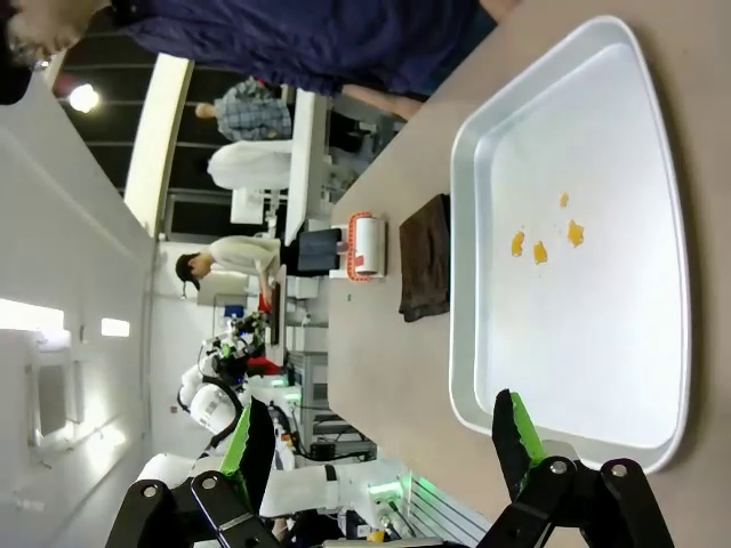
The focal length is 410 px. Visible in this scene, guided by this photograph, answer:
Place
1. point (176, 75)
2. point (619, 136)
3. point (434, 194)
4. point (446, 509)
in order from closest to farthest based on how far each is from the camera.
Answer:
1. point (619, 136)
2. point (434, 194)
3. point (446, 509)
4. point (176, 75)

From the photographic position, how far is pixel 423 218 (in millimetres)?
628

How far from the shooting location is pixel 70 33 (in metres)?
0.50

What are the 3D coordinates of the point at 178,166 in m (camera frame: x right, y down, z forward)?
(-2.606, -1.613, 5.279)

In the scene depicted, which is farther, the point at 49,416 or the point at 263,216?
the point at 263,216

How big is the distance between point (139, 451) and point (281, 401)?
3.40 metres

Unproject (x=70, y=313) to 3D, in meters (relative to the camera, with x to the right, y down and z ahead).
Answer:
(-2.448, 0.260, 2.852)

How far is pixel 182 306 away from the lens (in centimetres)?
518.4

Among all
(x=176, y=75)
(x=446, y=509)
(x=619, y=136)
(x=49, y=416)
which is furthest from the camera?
(x=176, y=75)

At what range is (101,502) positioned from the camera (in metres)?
3.04

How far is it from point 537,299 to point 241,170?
349.6 centimetres

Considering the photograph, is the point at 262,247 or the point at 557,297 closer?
the point at 557,297

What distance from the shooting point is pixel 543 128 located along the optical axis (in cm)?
37.3

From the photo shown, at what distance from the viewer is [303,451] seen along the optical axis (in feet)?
7.55

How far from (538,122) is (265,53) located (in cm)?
50.5

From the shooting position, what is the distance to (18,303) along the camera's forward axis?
2079 mm

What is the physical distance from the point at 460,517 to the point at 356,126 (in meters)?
3.39

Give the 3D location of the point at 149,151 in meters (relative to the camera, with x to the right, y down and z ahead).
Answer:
(-2.779, -1.675, 4.688)

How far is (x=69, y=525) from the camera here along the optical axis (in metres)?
2.33

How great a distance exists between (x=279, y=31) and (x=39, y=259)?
2.83 meters

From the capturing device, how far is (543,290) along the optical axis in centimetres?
37.2

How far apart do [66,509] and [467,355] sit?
3589 mm

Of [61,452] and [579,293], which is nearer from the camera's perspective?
[579,293]
